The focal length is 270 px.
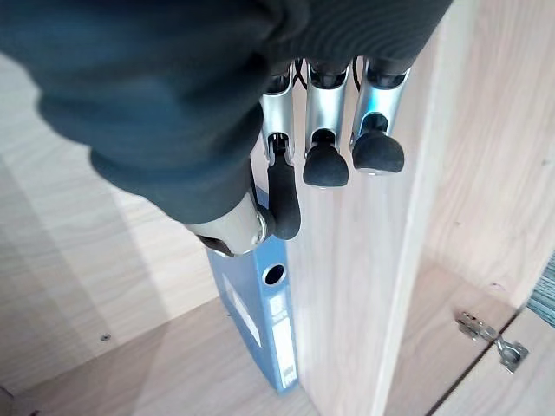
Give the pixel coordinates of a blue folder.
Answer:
[259, 317]

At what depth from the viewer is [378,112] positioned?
0.115m

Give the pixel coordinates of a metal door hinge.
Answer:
[491, 338]

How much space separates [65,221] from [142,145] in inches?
14.68

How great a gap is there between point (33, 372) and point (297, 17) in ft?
1.812

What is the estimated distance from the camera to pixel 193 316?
47.5 centimetres

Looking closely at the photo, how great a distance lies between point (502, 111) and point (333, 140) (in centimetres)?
38.1

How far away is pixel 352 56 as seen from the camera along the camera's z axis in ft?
0.227

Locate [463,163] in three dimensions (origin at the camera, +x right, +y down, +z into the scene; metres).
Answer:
(0.314, -0.091, 0.434)

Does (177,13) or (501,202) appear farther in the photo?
(501,202)

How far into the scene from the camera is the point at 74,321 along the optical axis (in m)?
0.401

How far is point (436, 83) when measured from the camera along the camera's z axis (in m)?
0.117

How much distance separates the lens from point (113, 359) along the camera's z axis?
1.402 feet

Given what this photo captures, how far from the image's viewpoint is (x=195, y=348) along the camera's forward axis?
0.429 meters

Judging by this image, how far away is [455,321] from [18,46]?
0.578 m

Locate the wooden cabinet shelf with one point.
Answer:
(130, 373)

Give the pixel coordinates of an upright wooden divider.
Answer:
(364, 285)

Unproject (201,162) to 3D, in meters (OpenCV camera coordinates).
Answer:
(-0.014, -0.013, 0.061)

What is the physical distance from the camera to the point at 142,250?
16.31 inches

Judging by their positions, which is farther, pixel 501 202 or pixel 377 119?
pixel 501 202

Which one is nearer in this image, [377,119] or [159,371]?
[377,119]
